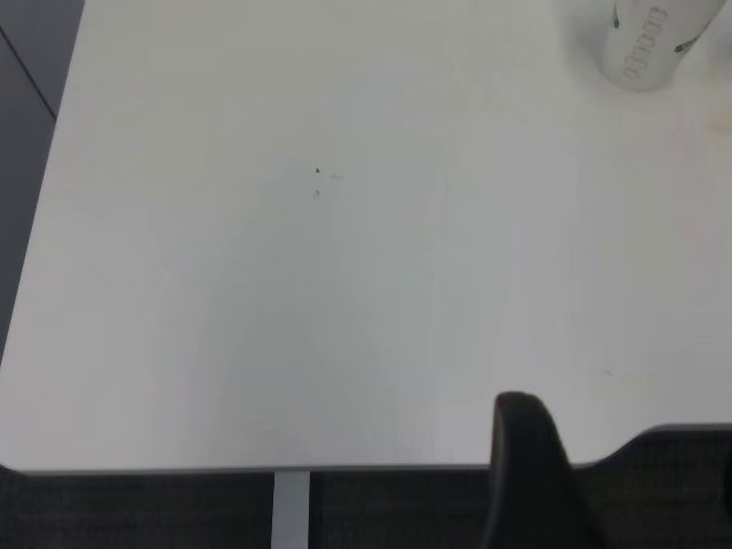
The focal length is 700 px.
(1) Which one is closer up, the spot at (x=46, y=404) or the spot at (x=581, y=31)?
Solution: The closer one is the spot at (x=46, y=404).
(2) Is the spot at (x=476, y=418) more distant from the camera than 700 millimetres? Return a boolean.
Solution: False
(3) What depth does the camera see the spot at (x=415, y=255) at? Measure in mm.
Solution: The camera is 526 millimetres from the spot at (x=415, y=255).
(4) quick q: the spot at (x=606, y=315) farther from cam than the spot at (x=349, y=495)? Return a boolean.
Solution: False
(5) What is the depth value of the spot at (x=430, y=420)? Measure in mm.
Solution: The depth is 470 millimetres.
